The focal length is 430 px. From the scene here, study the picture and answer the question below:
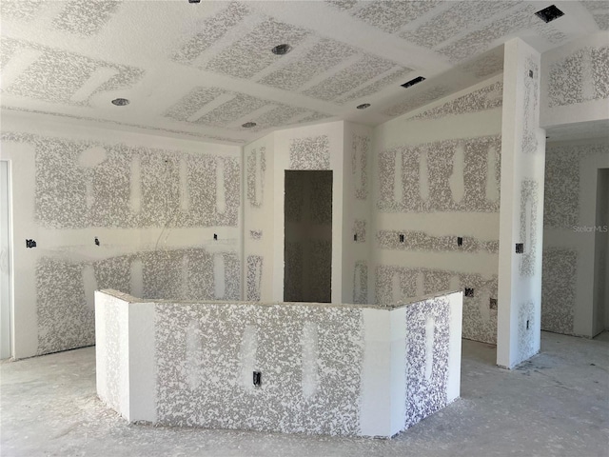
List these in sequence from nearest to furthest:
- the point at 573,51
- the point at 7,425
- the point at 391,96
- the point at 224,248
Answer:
1. the point at 7,425
2. the point at 573,51
3. the point at 391,96
4. the point at 224,248

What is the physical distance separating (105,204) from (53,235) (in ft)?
2.04

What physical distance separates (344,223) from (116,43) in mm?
3352

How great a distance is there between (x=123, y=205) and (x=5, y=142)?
1273 mm

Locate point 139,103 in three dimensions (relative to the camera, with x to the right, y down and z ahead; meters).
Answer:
(-1.62, -1.23, 4.24)

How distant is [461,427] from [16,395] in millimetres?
3381

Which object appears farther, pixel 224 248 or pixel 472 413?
pixel 224 248

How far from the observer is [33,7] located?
103 inches

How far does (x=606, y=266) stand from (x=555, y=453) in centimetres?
393

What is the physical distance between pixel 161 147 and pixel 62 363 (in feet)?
8.64

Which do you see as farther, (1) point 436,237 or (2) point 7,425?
(1) point 436,237

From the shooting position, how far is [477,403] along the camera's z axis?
331 centimetres

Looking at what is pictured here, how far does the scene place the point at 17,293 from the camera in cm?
430

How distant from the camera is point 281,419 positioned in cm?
281

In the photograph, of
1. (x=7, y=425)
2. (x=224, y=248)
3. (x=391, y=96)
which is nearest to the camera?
(x=7, y=425)

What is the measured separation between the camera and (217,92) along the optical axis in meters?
4.25

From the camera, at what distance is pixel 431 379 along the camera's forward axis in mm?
3086

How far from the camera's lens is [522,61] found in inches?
161

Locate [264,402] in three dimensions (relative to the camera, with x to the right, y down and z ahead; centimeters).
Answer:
(-26, 113, 281)

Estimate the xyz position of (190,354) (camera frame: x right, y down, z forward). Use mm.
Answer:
(-747, 829, 2840)

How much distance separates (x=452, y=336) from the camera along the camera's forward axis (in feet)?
10.7

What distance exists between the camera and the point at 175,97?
423 cm
